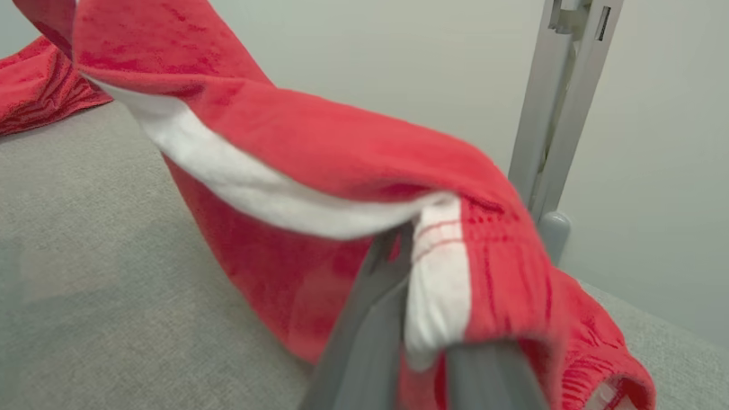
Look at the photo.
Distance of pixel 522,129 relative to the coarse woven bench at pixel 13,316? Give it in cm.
50.8

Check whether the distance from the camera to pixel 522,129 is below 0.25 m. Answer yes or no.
No

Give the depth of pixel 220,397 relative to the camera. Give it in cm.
21.2

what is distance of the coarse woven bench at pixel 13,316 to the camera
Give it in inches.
9.7

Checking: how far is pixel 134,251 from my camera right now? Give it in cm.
28.9

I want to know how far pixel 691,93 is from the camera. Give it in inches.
16.0

